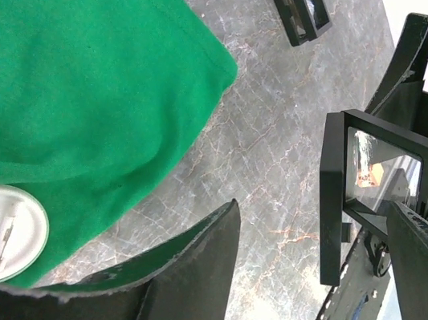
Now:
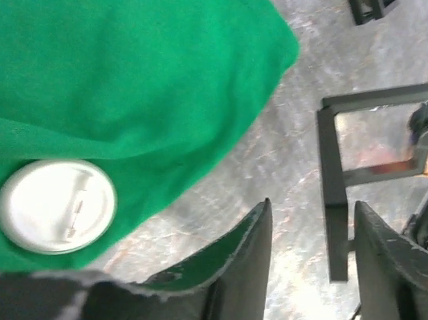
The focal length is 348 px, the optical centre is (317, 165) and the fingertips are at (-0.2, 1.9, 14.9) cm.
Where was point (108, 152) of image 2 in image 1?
[39, 175]
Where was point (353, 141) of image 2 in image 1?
[298, 156]
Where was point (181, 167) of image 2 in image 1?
[120, 188]
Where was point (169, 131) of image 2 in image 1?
[106, 152]
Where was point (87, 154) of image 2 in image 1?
[14, 178]
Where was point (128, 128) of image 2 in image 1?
[60, 150]
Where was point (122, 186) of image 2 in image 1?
[56, 210]
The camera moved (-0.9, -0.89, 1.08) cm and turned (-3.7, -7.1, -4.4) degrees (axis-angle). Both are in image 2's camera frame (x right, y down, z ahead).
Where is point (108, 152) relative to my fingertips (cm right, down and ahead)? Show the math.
Same point in image 1: (39, 175)
Lens distortion: small
With the camera's turn undone = (39, 175) rotated by (3.7, 7.1, 4.4) degrees = (104, 135)
Shift in y = 135 - 152 = -17 px
Pixels from centre = 135 - 165 = -30 px
Depth = (focal length · move down - pixels from centre · move ahead) / shift = (348 · (-0.89) - (-30) · 1.08) / (-17) = (-309.72 - (-32.4)) / (-17) = -277.32 / (-17) = 16.3 cm
Right of the camera ≈ -9.9 cm
Down from the camera ≈ -0.6 cm
Offset = (right, down, depth) - fingertips = (-9.9, -0.6, 16.3) - (-0.2, 1.9, 14.9) = (-9.7, -2.5, 1.4) cm
Between the fingers? no
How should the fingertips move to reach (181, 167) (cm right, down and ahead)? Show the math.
Same point in image 1: (120, 188)
Lens distortion: small
With the camera's turn undone = (120, 188) rotated by (3.7, 7.1, 4.4) degrees = (173, 152)
Shift in y = 152 - 167 = -15 px
Pixels from centre = 152 - 165 = -13 px
Depth = (focal length · move down - pixels from centre · move ahead) / shift = (348 · (-0.89) - (-13) · 1.08) / (-15) = (-309.72 - (-14.04)) / (-15) = -295.68 / (-15) = 19.7 cm
Right of the camera = (x - centre x) · depth / focal length = (181 - 317) · 19.7 / 348 = -7.7 cm
Down from the camera = (y - centre y) · depth / focal length = (167 - 165) · 19.7 / 348 = 0.1 cm
Offset = (right, down, depth) - fingertips = (-7.7, 0.1, 19.7) - (-0.2, 1.9, 14.9) = (-7.5, -1.8, 4.8) cm
Between the fingers? no
